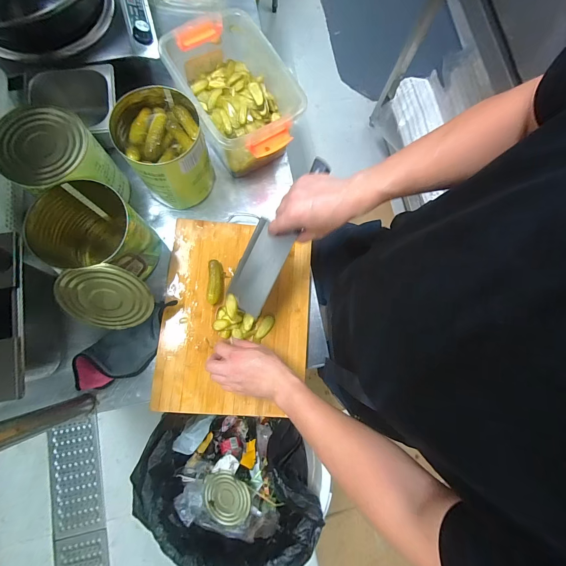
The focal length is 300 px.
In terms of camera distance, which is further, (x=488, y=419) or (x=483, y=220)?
(x=483, y=220)

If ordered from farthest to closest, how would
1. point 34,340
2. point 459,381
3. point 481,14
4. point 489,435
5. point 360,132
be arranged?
point 360,132 > point 481,14 > point 34,340 > point 459,381 > point 489,435

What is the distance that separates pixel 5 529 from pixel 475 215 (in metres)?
1.761

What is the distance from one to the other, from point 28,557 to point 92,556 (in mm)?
228

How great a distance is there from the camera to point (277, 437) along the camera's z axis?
2.916ft

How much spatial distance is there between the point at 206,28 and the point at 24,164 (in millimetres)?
432

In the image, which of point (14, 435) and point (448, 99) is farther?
point (448, 99)

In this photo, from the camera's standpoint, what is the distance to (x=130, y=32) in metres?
0.658

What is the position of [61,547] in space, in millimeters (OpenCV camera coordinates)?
(-830, 988, 1117)

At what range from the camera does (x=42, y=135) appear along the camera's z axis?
19.19 inches

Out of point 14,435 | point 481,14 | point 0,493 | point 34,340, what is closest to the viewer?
point 14,435

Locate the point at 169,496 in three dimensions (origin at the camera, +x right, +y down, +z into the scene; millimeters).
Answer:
(-305, 574, 803)

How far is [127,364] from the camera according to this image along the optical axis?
0.577m

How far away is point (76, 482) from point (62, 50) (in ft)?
4.680

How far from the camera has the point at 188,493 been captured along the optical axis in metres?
0.815

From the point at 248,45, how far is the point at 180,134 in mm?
267

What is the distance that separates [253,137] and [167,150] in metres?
0.160

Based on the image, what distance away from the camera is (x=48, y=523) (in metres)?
1.159

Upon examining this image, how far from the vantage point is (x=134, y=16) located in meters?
0.658

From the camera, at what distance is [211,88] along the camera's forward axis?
643mm

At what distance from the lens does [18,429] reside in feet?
1.339

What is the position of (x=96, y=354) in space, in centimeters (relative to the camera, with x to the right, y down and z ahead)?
(-36.5, 14.1, 58.5)

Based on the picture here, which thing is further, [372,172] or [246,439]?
[246,439]
